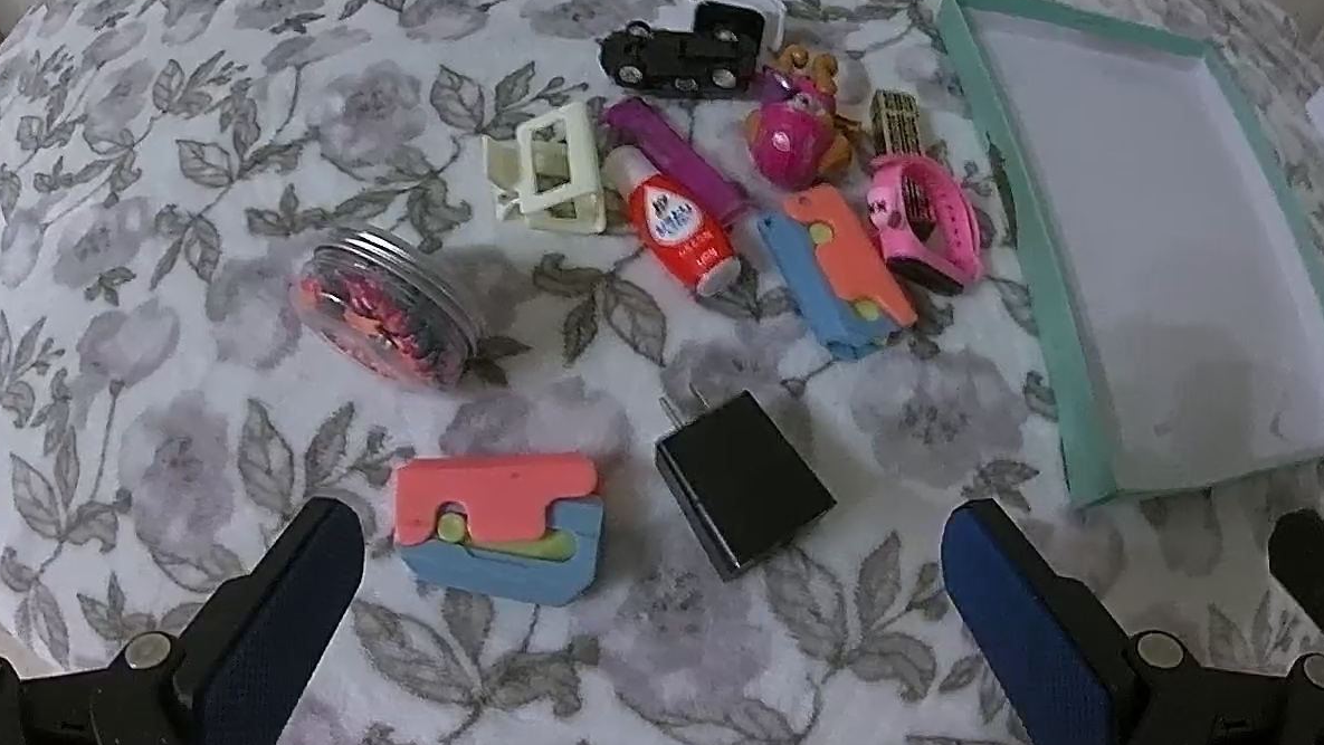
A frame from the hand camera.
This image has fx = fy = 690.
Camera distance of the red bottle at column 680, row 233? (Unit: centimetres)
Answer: About 27.0 cm.
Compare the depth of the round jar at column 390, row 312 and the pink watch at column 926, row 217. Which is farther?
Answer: The pink watch, by depth.
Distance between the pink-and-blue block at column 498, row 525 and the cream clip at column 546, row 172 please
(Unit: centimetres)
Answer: About 14.4 cm apart.
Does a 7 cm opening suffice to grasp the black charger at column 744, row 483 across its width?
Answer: yes
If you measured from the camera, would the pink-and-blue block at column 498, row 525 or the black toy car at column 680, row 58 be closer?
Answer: Should be the pink-and-blue block.
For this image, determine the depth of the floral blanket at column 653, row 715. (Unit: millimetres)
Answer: The camera is 203 mm from the floral blanket at column 653, row 715.
